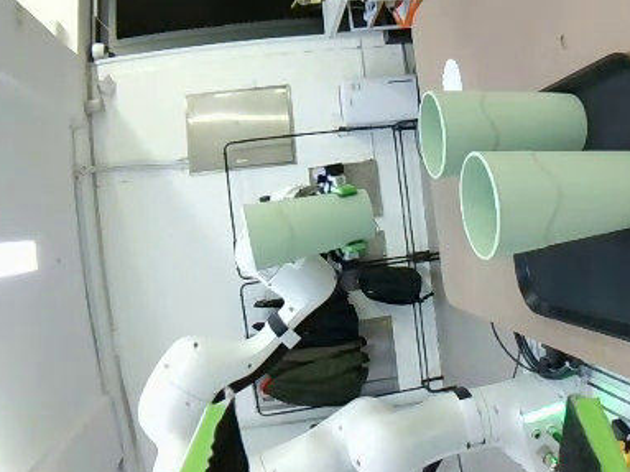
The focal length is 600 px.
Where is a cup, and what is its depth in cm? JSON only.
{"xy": [466, 122], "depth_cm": 53.6}
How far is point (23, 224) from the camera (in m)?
2.682
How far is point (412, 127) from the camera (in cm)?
438.1
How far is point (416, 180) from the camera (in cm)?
440.1
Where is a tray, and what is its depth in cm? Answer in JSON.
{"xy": [616, 283], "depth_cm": 56.8}
